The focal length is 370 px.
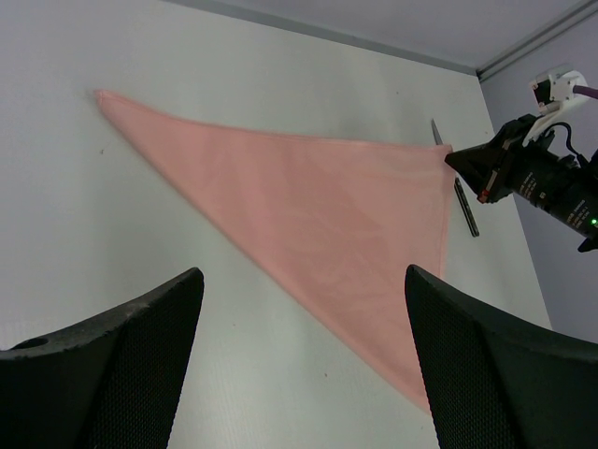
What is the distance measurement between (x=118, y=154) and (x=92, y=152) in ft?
0.077

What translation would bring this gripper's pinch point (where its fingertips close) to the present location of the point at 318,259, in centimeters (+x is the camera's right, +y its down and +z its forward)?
(2.0, 2.5, 33.6)

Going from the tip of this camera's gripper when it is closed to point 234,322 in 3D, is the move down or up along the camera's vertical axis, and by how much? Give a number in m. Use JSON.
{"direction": "down", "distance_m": 0.088}

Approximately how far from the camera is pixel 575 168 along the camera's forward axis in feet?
1.247

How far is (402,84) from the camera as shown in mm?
673

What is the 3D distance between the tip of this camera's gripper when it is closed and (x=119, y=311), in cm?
7.0

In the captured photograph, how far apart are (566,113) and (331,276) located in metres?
0.318

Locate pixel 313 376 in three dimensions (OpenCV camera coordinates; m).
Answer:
(0.011, 0.181, 0.442)

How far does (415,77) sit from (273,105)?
343 millimetres

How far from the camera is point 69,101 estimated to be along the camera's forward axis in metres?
0.373

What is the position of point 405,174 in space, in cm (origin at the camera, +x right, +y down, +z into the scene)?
(17.0, -8.7, 61.4)

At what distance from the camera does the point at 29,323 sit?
315 mm

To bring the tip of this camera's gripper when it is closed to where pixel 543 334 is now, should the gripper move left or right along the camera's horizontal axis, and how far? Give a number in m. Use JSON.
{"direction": "right", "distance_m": 0.055}

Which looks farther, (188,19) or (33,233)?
(188,19)

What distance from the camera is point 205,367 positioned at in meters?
0.381

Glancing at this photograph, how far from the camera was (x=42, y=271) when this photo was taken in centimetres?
32.8

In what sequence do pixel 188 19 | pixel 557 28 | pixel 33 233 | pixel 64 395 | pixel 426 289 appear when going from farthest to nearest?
pixel 557 28, pixel 188 19, pixel 33 233, pixel 426 289, pixel 64 395

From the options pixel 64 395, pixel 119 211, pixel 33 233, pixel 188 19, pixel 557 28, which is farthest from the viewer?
pixel 557 28

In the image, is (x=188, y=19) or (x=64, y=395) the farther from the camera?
(x=188, y=19)

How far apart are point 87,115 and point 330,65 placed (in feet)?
1.205

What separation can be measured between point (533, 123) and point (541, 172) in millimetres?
55

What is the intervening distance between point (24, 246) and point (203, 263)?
6.39 inches

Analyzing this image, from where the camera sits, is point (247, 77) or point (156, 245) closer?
point (156, 245)

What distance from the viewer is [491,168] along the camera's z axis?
1.433ft

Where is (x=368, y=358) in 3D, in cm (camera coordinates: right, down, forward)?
(8.6, 17.6, 48.9)

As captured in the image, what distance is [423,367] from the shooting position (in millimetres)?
125

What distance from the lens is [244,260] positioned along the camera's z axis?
1.415ft
